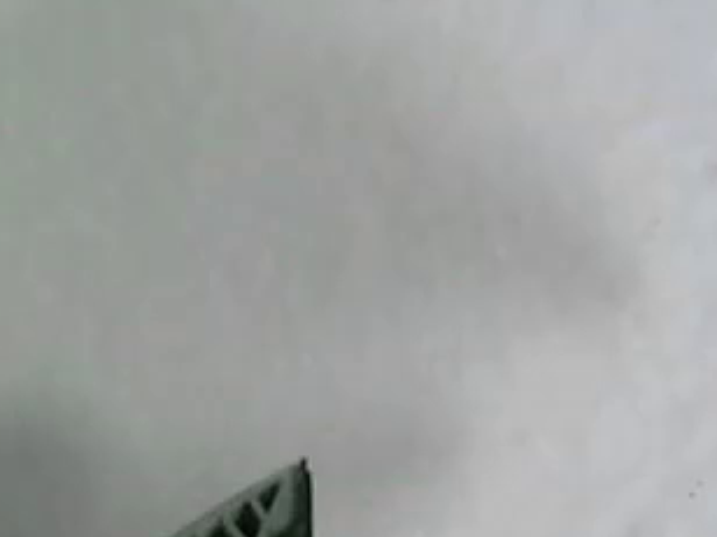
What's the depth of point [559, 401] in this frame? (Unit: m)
Depth: 0.151 m.

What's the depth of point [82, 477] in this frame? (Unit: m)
Depth: 0.151 m.

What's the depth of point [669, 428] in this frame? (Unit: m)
Depth: 0.151 m.

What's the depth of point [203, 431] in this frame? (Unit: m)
Depth: 0.151 m.

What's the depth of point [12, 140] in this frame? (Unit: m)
Depth: 0.150 m.

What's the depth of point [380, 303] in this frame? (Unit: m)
Depth: 0.151 m.

